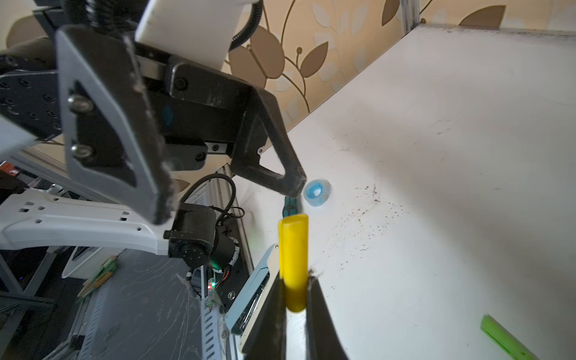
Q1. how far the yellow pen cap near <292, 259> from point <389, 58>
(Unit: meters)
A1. 0.651 m

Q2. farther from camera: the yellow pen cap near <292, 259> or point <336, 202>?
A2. point <336, 202>

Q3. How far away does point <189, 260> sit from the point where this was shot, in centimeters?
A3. 34.8 cm

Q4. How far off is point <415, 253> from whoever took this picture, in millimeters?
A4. 289 mm

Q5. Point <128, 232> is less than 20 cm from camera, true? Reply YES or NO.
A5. NO

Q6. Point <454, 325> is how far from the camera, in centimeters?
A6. 23.2 cm

